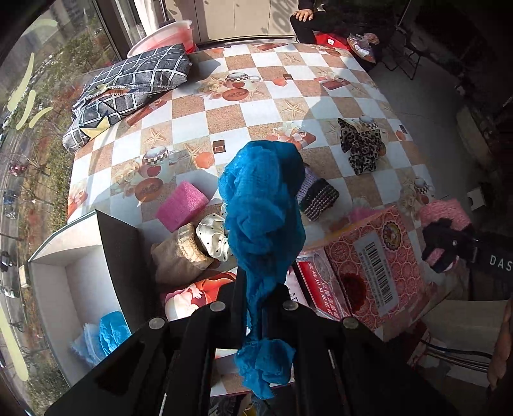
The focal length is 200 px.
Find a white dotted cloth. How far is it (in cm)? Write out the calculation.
Location: (215, 236)
Opposite edges: (208, 214), (216, 259)
Size in pixels = √((216 − 208)² + (259 − 214)²) = 46 px
Actual size ≈ 5.6 cm
Depth = focal length × actual size ÷ size in pixels = 200 × 5.6 ÷ 46 = 24.3 cm
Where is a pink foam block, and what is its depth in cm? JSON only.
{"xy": [183, 204], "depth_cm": 26.0}
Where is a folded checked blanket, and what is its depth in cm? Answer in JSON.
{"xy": [134, 83], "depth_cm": 26.1}
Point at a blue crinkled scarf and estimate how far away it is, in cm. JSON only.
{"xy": [262, 208], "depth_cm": 7.0}
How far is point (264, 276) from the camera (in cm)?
8.2
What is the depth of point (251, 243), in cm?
7.3
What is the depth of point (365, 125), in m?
0.33
